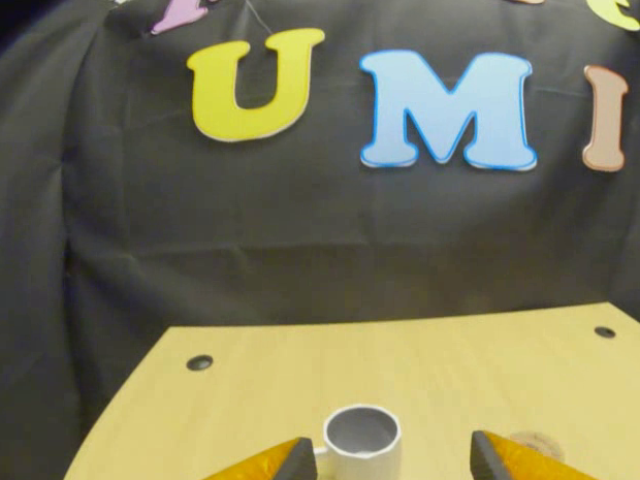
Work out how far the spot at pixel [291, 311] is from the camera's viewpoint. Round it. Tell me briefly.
Somewhere near 87 cm.
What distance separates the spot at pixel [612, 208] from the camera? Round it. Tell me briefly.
Approximately 64 cm.
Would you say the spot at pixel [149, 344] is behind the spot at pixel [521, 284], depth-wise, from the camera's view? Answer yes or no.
yes
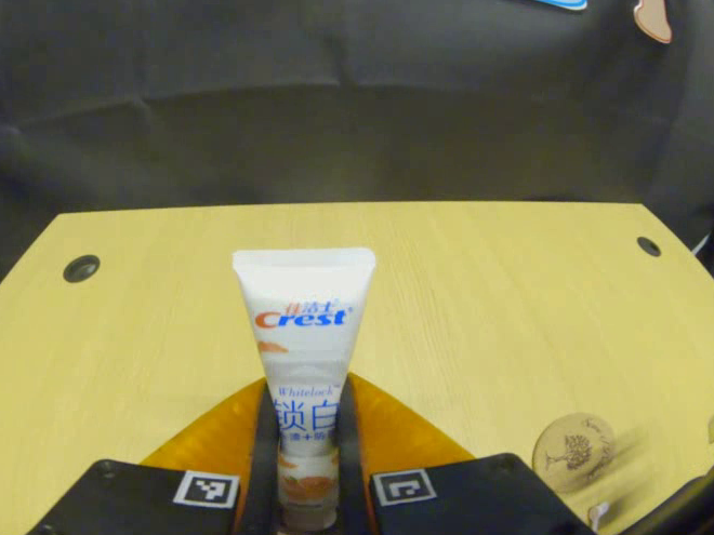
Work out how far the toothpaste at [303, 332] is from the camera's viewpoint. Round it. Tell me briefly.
Somewhere near 10 cm.
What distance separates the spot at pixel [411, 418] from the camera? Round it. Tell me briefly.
Approximately 12 cm.
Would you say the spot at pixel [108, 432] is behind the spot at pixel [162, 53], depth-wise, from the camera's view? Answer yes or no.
no
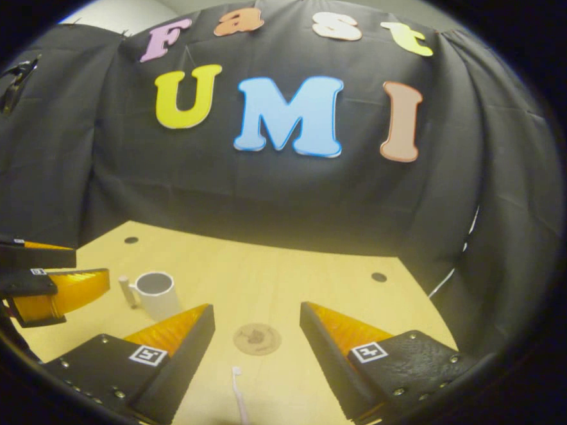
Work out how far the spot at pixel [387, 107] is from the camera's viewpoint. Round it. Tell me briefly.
Somewhere near 52 cm.
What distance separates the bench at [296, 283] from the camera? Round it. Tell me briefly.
Approximately 48 cm.
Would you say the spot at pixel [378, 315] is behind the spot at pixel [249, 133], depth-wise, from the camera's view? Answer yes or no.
no
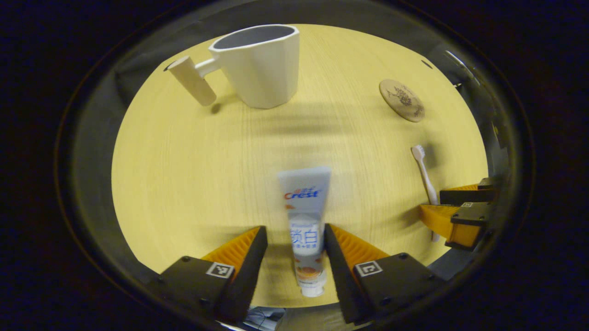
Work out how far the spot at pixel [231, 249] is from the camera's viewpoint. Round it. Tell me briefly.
Somewhere near 9 cm.
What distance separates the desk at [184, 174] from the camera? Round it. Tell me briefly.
Approximately 15 cm.
